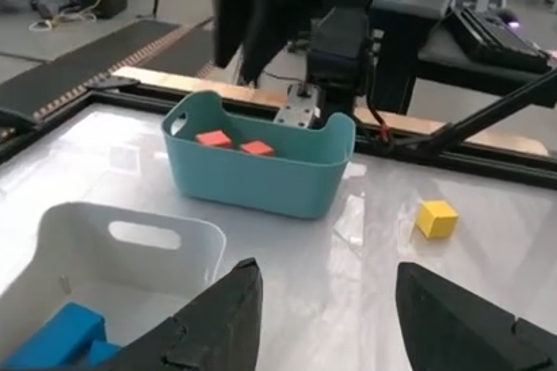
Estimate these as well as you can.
How far should the jaws open to grab the yellow block at (437, 214)? Reply in plain English. Answer: Looks like 4.5 centimeters.
Which one's further back, the blue bin at (285, 184) or the blue block at (75, 328)? Reply in plain English. Answer: The blue bin is deeper.
I want to know how far the red block at (213, 138) is from the camera. Reply in plain English. Answer: Roughly 50.1 centimeters from the viewpoint.
How far back from the lens is the yellow block at (437, 214)? Reply in plain English. Answer: 48.9 centimeters from the camera.
